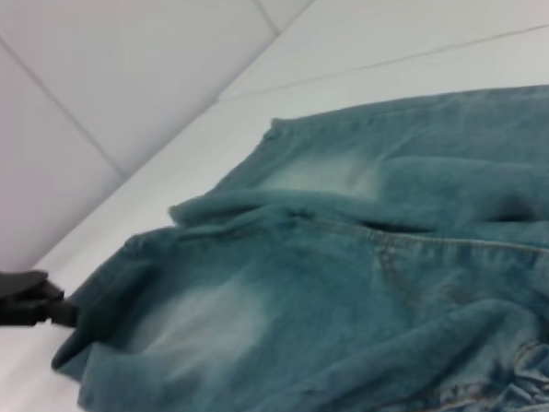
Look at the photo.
- Give the depth of the shorts at (352, 267) relative to the camera. In cm, please. Roughly is fine. Say it as you would aloud.
- Thirty-six centimetres
- What's the distance from my viewpoint to the spot at (155, 93), in cm? Roughly is fine. Say it as you would aloud.
- Ninety-four centimetres
- Ranking the waist at (545, 377) and the spot at (408, 284) by distance from the camera, which comes out farther?
- The spot at (408, 284)
